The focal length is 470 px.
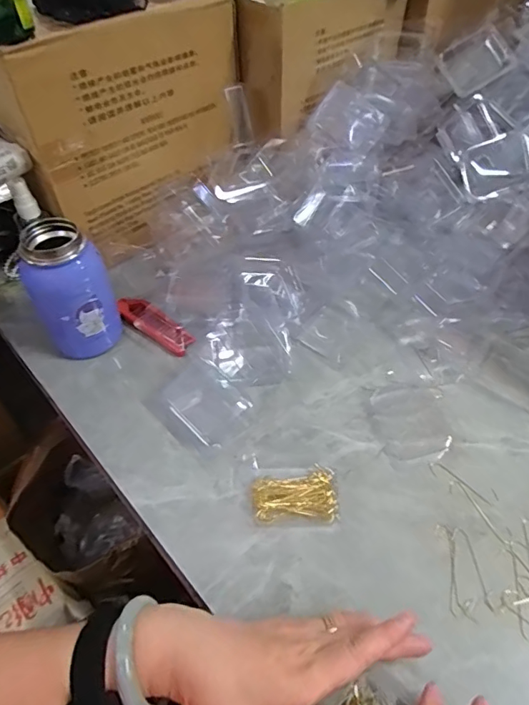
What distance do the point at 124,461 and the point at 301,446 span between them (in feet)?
0.544

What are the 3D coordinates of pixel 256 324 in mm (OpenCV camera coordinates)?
(-8, -34, 536)

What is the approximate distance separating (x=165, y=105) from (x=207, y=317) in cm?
26.0

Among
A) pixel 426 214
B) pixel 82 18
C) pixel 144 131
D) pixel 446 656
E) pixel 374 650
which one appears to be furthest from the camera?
pixel 426 214

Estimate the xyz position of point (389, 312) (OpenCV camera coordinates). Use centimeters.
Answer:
(15.2, -4.9, 55.6)

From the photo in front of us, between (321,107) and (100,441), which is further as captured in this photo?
(321,107)

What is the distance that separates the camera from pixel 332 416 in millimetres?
478

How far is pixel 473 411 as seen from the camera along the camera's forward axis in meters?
0.480

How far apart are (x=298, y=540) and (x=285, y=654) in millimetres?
100

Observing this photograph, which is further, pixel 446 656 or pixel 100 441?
pixel 100 441

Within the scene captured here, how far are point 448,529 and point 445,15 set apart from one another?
70.6 cm

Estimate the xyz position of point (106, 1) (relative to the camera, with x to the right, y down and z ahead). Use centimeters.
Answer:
(-16.6, -37.0, 46.5)

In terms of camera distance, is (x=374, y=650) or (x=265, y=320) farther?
(x=265, y=320)

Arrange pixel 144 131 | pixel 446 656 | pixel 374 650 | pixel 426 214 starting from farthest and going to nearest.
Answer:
1. pixel 426 214
2. pixel 144 131
3. pixel 446 656
4. pixel 374 650

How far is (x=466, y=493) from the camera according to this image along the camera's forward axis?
42.8cm

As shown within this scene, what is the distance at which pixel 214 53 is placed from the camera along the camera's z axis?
0.542 meters

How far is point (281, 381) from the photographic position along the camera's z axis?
49.9cm

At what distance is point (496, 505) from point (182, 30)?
586 mm

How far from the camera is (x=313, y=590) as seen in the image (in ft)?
1.248

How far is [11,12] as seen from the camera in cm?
39.7

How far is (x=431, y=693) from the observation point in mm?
303

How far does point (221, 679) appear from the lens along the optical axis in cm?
29.9

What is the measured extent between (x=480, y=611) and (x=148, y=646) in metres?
0.246
